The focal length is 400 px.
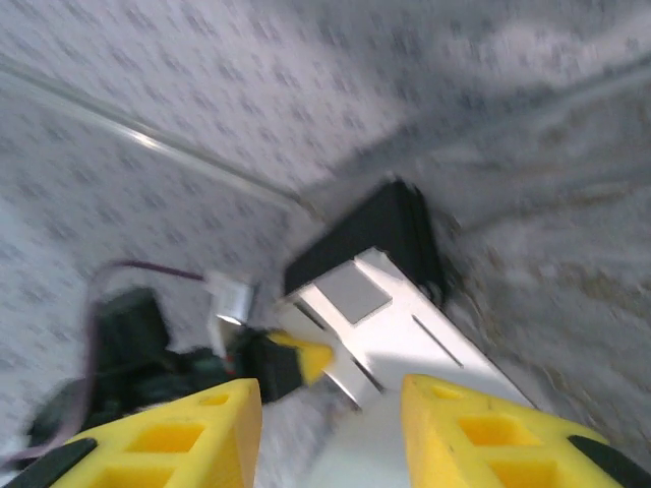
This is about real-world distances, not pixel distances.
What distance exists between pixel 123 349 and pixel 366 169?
535mm

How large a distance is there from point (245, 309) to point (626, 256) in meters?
0.349

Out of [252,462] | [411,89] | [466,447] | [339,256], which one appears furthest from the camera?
[339,256]

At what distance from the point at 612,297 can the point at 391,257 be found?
0.776ft

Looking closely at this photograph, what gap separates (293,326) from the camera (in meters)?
0.385

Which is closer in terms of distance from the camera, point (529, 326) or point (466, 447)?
point (466, 447)

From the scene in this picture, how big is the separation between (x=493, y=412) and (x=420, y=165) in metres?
0.585

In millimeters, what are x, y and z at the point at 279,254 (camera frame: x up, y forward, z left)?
(-24, 945, 113)

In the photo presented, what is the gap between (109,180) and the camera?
2.554 ft

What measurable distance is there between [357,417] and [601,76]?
1.470 ft

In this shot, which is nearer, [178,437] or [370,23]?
[178,437]

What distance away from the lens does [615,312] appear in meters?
0.348

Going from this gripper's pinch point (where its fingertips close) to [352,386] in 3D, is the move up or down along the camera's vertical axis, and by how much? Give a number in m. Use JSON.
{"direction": "down", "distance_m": 0.103}

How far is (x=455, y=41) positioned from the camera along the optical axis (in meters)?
0.441

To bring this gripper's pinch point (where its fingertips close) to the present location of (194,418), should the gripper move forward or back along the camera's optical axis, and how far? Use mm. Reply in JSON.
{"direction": "back", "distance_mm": 21}

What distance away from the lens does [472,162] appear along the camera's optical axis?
54.0 centimetres

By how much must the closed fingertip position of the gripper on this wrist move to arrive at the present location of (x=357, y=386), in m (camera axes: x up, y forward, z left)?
(-0.103, 0.292, -0.029)

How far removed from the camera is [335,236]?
2.075 ft

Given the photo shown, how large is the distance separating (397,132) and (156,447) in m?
0.621

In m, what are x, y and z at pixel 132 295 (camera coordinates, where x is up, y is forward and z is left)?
(-0.048, 0.371, 0.182)

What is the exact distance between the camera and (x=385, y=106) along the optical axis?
0.581 m

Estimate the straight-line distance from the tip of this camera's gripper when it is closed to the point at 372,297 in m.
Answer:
0.141

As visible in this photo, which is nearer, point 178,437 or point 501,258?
point 178,437

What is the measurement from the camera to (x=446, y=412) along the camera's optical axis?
0.235 feet

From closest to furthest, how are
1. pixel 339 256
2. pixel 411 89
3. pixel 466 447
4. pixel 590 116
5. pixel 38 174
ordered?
pixel 466 447, pixel 590 116, pixel 411 89, pixel 339 256, pixel 38 174

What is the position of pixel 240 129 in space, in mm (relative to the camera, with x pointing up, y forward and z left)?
(215, 744, 162)

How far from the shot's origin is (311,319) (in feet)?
1.236
